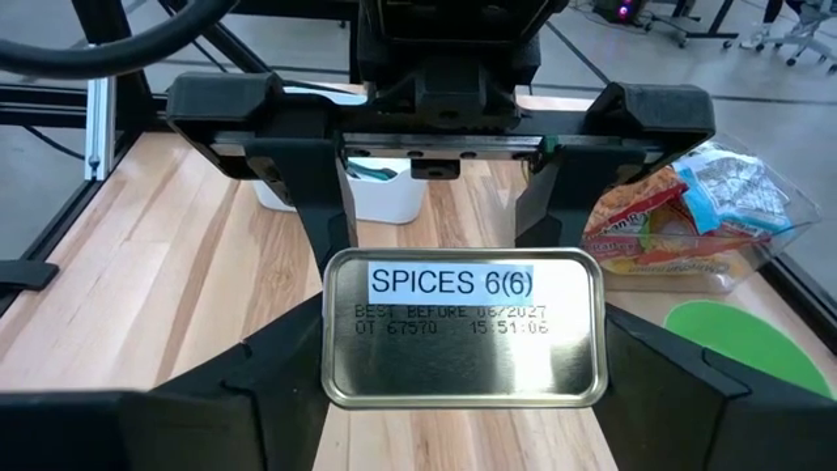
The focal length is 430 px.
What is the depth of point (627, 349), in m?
0.08
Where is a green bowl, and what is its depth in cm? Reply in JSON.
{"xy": [722, 327], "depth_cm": 36.4}
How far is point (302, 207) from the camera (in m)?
0.14
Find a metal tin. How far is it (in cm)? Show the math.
Pixel: (420, 352)
Edge pixels: (324, 328), (603, 328)
Span in pixels = 603 - 324 = 279 px
True span: about 5.7 cm
Distance from the camera = focal length * true span / span in pixels = 430 * 5.7 / 279 = 8.8 cm
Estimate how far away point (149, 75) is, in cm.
59.4
